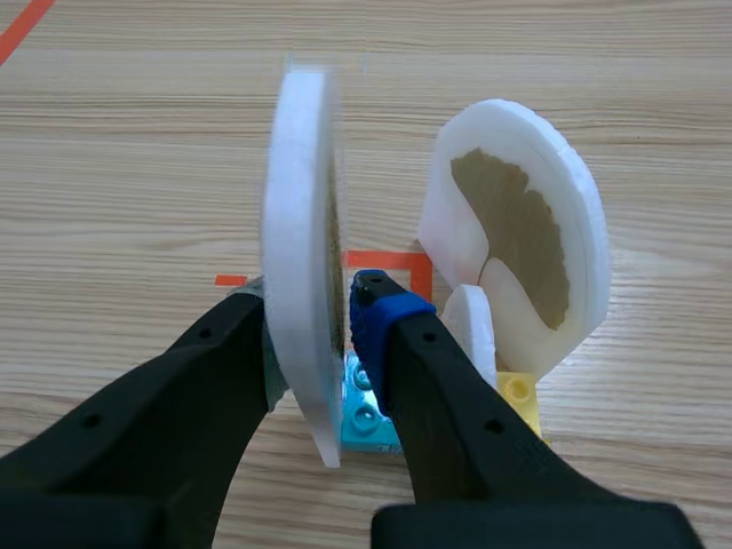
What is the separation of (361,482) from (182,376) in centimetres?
12.0

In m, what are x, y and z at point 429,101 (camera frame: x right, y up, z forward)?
(0.035, 0.108, 0.281)

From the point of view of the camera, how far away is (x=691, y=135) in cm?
25.9

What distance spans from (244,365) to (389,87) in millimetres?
243

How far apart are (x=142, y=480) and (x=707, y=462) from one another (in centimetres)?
20.0

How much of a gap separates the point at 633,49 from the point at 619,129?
0.084 metres

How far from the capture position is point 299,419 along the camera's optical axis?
0.605 feet

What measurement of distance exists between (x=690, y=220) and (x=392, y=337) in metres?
0.210

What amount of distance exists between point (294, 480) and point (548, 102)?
0.256 metres

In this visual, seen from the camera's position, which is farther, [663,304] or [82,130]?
[82,130]

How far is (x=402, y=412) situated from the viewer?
0.097 metres

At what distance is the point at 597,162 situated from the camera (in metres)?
0.251

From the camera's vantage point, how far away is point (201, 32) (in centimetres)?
32.8

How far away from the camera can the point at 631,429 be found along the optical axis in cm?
17.8

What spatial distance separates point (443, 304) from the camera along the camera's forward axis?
0.681ft

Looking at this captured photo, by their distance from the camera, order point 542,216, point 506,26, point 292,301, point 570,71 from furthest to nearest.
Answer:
point 506,26, point 570,71, point 542,216, point 292,301

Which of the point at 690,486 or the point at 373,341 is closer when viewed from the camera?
the point at 373,341

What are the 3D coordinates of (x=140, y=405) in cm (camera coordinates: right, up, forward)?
(-3.4, -1.9, 6.5)

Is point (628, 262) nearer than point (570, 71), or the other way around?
point (628, 262)

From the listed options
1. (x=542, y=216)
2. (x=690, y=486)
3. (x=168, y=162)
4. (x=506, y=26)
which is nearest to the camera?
(x=542, y=216)

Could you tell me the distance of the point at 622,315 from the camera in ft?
0.667

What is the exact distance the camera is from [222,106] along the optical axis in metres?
0.285

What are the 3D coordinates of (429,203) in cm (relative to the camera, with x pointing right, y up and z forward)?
(2.5, 3.0, 19.7)
